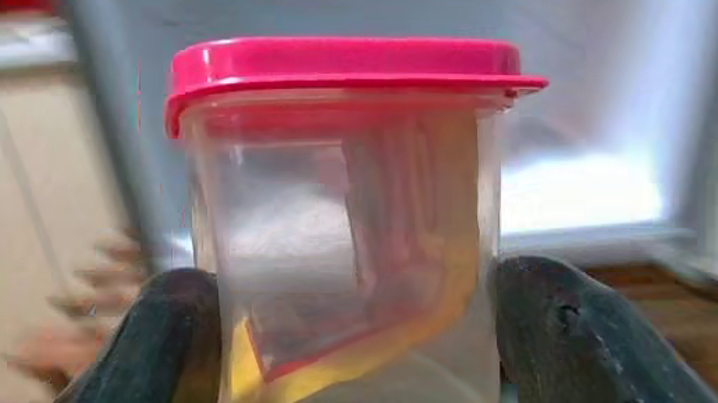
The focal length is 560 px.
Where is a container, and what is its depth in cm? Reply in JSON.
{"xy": [354, 278], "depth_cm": 10.4}
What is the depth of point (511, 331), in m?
0.098
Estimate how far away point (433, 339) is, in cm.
10.7
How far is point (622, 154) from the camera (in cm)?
46.8
